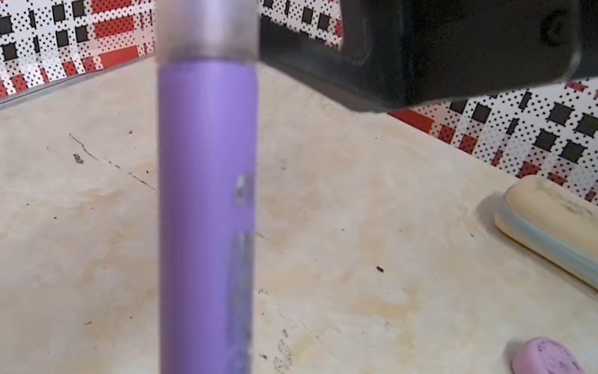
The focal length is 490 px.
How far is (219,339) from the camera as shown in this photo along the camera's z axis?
0.204 feet

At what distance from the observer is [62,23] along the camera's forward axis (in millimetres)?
667

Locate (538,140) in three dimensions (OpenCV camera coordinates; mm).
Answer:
(281, -49, 682)

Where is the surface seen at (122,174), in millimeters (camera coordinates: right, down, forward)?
(-194, -13, 520)

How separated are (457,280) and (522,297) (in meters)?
0.056

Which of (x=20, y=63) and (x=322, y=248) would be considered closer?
(x=322, y=248)

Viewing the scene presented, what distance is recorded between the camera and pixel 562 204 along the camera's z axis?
532 millimetres

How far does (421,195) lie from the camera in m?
0.585

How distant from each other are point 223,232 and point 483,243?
1.693 ft

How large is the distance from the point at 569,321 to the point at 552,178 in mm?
252

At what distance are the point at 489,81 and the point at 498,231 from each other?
44.3 centimetres

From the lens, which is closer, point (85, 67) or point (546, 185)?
point (546, 185)

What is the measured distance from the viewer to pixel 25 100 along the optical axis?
0.605 metres

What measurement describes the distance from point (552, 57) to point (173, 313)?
0.370 ft

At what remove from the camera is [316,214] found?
52.7 centimetres

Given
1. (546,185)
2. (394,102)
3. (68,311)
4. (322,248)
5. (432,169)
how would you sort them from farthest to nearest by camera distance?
(432,169)
(546,185)
(322,248)
(68,311)
(394,102)

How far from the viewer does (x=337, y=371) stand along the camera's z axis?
38.5 centimetres

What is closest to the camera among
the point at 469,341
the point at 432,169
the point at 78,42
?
the point at 469,341

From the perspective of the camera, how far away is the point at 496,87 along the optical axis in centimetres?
14.7

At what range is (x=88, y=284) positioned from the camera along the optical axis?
0.397m

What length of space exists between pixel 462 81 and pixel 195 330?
0.384 feet

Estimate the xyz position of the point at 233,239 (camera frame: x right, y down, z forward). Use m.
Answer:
(-0.009, 0.006, 0.063)

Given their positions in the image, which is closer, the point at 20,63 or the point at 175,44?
the point at 175,44
